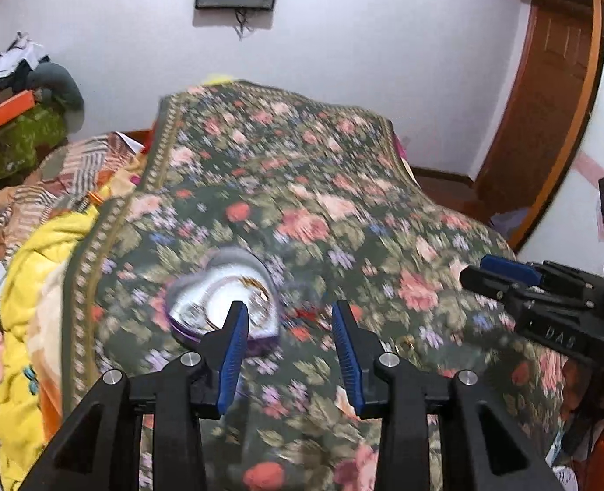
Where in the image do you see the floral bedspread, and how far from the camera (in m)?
(334, 204), 0.359 m

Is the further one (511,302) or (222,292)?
(222,292)

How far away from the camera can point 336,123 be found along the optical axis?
2.413 feet

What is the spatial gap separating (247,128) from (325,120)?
233 mm

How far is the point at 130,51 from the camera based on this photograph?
35.73 inches

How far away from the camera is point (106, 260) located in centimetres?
23.3

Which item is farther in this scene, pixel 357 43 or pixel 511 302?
pixel 357 43

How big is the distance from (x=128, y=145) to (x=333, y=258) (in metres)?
0.865

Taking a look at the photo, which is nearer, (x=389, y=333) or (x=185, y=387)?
(x=185, y=387)

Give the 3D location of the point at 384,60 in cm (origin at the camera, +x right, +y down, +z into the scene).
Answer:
(49.8, -108.3, 125.7)

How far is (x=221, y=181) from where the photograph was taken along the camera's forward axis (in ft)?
1.628

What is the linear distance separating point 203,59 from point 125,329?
1412 millimetres

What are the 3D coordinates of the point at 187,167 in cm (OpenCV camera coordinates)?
(-22.3, -15.2, 47.9)

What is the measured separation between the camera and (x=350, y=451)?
159 millimetres

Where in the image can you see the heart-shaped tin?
[225, 305]

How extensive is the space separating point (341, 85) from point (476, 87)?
1103 mm

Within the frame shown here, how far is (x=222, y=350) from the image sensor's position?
3.28 inches

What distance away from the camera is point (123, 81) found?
101.2 centimetres

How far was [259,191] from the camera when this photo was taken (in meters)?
0.343
